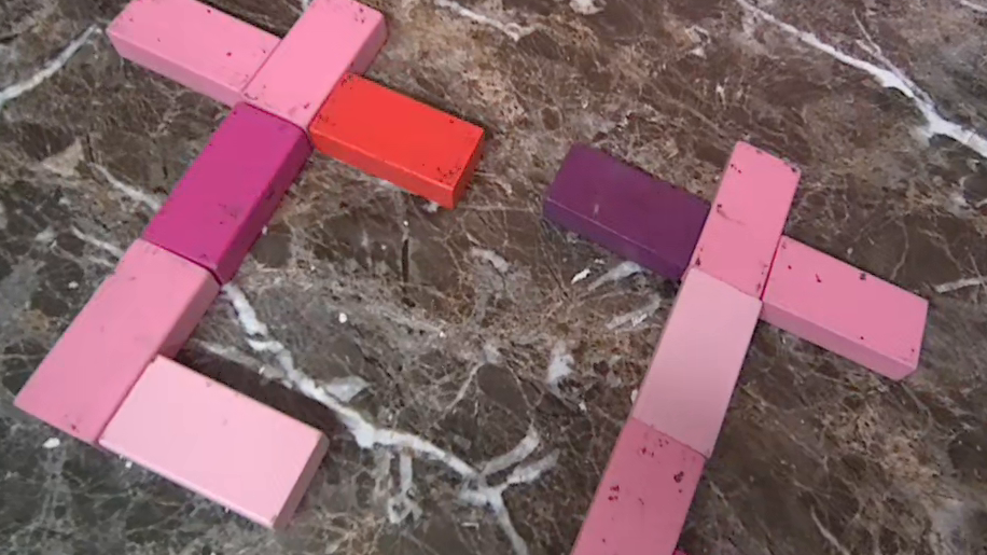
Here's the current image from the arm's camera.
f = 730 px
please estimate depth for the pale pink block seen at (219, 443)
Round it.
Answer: 23cm
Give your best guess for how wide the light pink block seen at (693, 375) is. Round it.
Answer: 3cm
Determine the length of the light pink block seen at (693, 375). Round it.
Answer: 6cm
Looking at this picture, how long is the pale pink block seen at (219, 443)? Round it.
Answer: 6cm
